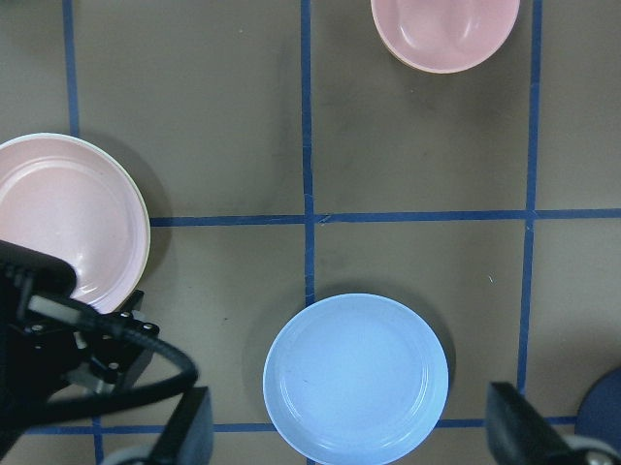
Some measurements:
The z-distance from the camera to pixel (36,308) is 9.4 in.
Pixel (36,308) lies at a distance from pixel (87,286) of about 10.7 in.
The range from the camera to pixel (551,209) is 19.3 in.
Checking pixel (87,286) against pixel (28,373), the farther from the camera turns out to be pixel (87,286).
